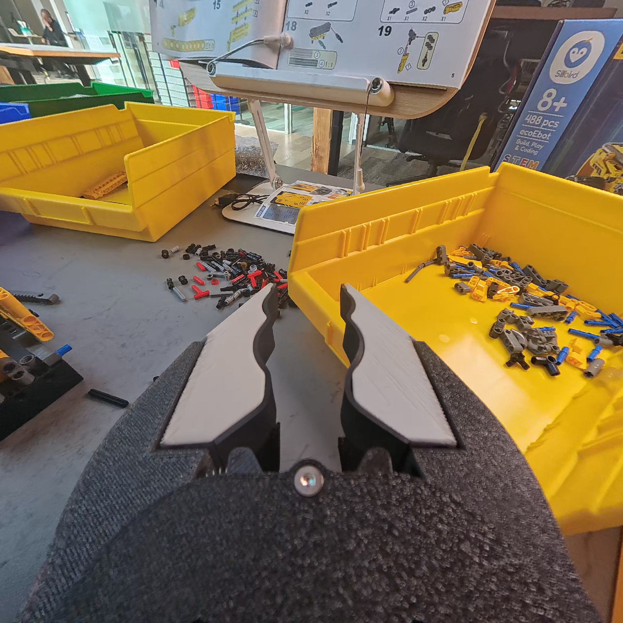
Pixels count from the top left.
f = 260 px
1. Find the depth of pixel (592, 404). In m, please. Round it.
0.17 m
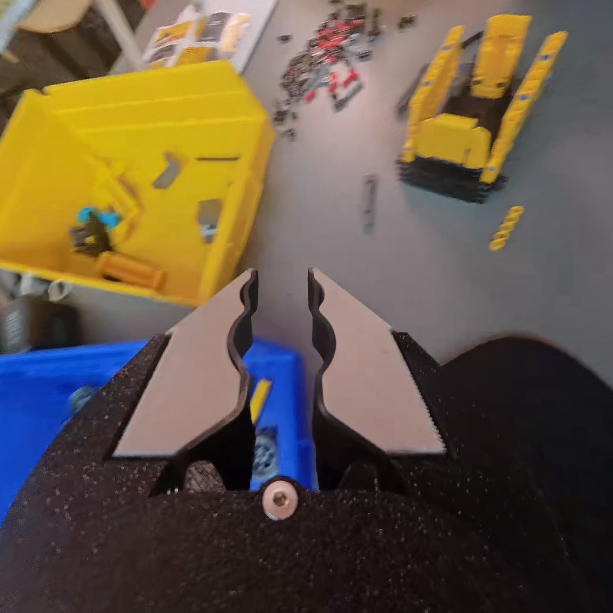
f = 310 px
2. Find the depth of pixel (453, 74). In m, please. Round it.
0.26 m
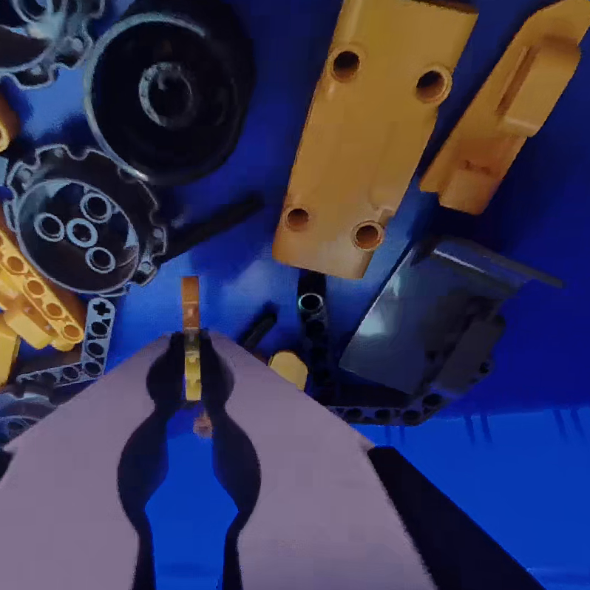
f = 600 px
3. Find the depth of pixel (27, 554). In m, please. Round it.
0.07 m
